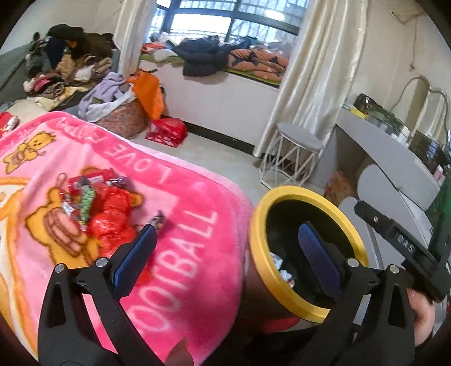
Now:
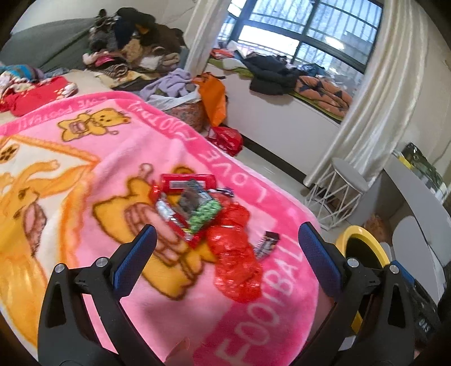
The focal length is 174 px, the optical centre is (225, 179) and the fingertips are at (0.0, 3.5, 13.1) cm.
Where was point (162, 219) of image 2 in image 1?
[67, 217]
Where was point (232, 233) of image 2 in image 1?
[108, 217]
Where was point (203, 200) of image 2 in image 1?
[84, 191]
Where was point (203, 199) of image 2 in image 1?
[84, 191]
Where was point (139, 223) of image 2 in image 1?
[53, 225]
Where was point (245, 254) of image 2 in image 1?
[122, 236]
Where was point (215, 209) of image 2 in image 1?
[92, 198]
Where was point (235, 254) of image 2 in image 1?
[111, 236]
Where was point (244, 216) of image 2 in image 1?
[122, 200]
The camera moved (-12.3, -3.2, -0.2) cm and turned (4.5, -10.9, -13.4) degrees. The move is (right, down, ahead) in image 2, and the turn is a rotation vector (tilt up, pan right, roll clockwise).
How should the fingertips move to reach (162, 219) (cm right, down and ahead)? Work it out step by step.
In image 1: (67, 217)
Lens distortion: too large to triangulate
Estimated depth ≈ 21.7 cm
Right of the camera ≈ -8.4 cm
Down from the camera ≈ 5.3 cm
From the fingertips = (right, down, depth) − fingertips = (-8.4, 5.3, 21.7) − (0.0, 3.5, 13.1) = (-8.4, 1.8, 8.6) cm
Between the fingers? no
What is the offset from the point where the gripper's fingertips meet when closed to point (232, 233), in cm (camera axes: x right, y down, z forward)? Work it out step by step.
In image 1: (108, 217)
Lens distortion: too large to triangulate
Estimated depth ≈ 19.2 cm
Right of the camera ≈ 0.8 cm
Down from the camera ≈ 6.2 cm
From the fingertips = (right, down, depth) − fingertips = (0.8, 6.2, 19.2) − (0.0, 3.5, 13.1) = (0.8, 2.7, 6.1) cm
Between the fingers? no
